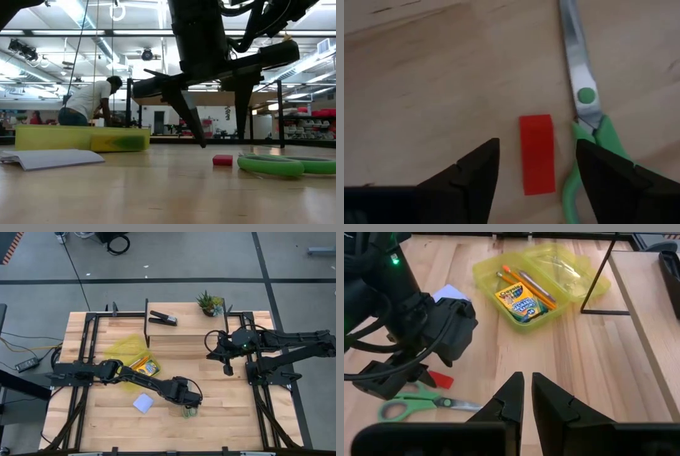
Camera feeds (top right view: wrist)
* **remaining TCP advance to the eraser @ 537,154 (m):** 0.014
